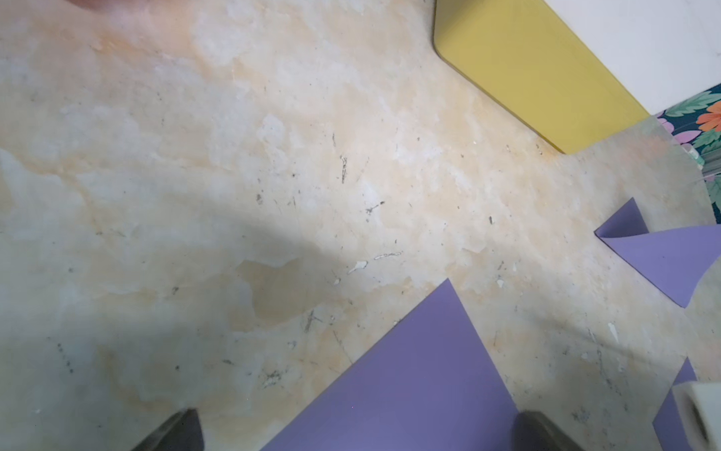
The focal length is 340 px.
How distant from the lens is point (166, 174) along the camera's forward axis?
15.2cm

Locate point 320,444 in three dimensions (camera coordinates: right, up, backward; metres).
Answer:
(-0.018, -0.094, -0.150)

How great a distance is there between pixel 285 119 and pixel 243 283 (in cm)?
9.0

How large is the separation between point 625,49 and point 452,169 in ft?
0.492

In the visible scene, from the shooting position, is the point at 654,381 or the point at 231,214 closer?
the point at 231,214

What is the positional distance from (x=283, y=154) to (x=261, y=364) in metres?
0.101

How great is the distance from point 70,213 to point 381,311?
144 mm

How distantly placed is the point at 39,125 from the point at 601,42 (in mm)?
331

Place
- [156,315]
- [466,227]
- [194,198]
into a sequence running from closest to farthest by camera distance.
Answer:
[156,315], [194,198], [466,227]

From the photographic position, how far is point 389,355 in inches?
7.13

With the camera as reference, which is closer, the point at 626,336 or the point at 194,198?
the point at 194,198

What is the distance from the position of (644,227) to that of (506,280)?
1.022 ft

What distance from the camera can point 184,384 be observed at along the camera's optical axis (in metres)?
0.131

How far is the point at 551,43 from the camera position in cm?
24.9

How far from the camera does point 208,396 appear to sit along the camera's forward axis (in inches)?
5.28

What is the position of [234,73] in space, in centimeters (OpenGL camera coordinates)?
(-6.8, 7.6, -18.4)

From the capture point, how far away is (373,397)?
169 mm

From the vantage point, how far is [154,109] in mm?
157

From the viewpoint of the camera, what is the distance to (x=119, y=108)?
15.0 centimetres

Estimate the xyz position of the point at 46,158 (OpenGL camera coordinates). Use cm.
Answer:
(-12.1, 2.4, -13.1)

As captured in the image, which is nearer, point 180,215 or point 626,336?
point 180,215

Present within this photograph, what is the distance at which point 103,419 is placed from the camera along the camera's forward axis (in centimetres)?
11.7

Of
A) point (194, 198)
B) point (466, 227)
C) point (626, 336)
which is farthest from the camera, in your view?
point (626, 336)
